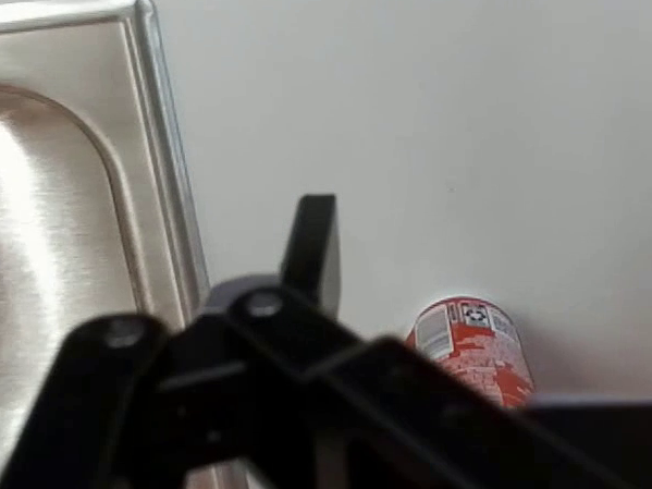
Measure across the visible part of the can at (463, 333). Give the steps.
Real size ≈ 6.0 cm
Edge pixels: (425, 309), (532, 377)
Apparent size = √((532 - 425)² + (377 - 309)²) = 127 px
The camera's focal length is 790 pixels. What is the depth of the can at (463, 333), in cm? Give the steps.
Depth = focal length · real size / apparent size = 790 · 6.0 / 127 = 37.3 cm
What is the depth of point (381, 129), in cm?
35.6
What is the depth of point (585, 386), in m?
0.397
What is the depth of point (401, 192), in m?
0.365
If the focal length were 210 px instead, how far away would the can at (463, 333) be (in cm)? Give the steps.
Depth = focal length · real size / apparent size = 210 · 6.0 / 127 = 9.9 cm
